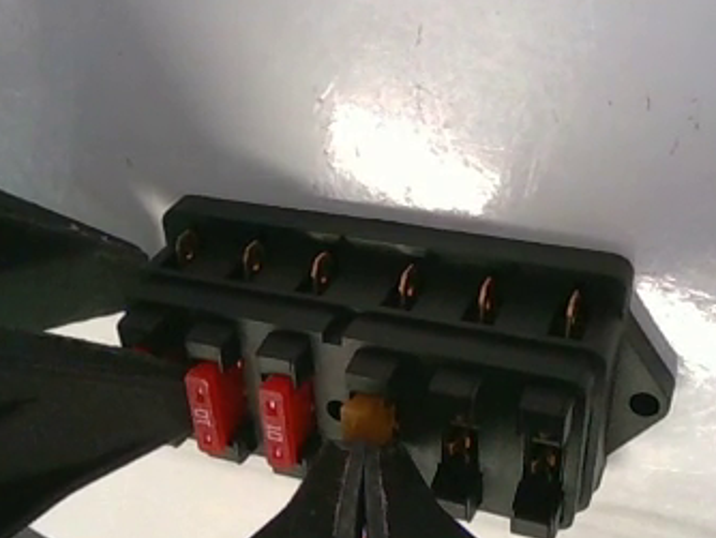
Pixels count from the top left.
- Need depth of the surface at (524, 202) from the camera.
a) 14.7 centimeters
b) 26.3 centimeters
- a
- Which one is closer to the lens, the surface at (7, 71) or the surface at (521, 446), in this image?
a) the surface at (521, 446)
b) the surface at (7, 71)
- a
- Estimate, in the real 3D scene, the distance from the surface at (521, 446) to the surface at (455, 446). Report lengths in centimetres.
- 1.1 centimeters
- From where the camera stands, is the surface at (112, 509) or the surface at (455, 446) closer?
a) the surface at (112, 509)
b) the surface at (455, 446)
- b
- The surface at (472, 348) is how far from the camera?
a) 3.1 centimeters
b) 6.6 centimeters
c) 13.9 centimeters
- c
- What is the depth value of the surface at (552, 108)?
a) 8.0 centimeters
b) 13.7 centimeters
- b
- How far are the surface at (112, 509) and the surface at (524, 202) from each other?
a) 30.8 centimeters
b) 17.4 centimeters
c) 54.5 centimeters
d) 9.8 centimeters
- b
